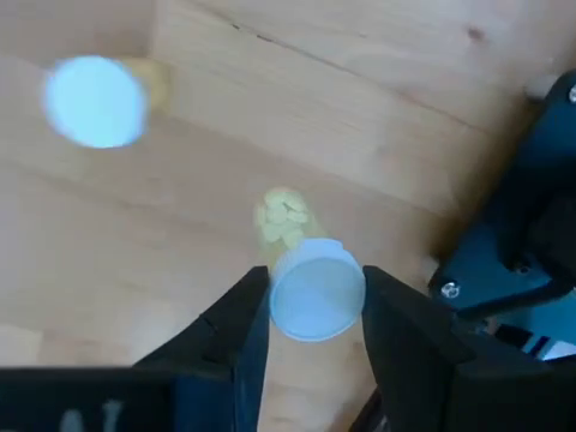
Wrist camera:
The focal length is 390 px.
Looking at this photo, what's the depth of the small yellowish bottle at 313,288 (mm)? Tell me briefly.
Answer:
The estimated depth of the small yellowish bottle at 313,288 from the camera is 98 mm.
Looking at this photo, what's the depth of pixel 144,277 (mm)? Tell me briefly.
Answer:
The estimated depth of pixel 144,277 from the camera is 211 mm.
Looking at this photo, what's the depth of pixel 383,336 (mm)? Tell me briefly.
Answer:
The estimated depth of pixel 383,336 from the camera is 93 mm.
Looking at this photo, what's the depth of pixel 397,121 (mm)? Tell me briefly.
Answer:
The estimated depth of pixel 397,121 from the camera is 188 mm.
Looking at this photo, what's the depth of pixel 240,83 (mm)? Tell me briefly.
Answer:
The estimated depth of pixel 240,83 from the camera is 174 mm.
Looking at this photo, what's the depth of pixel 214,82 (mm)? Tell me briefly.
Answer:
The estimated depth of pixel 214,82 from the camera is 173 mm.
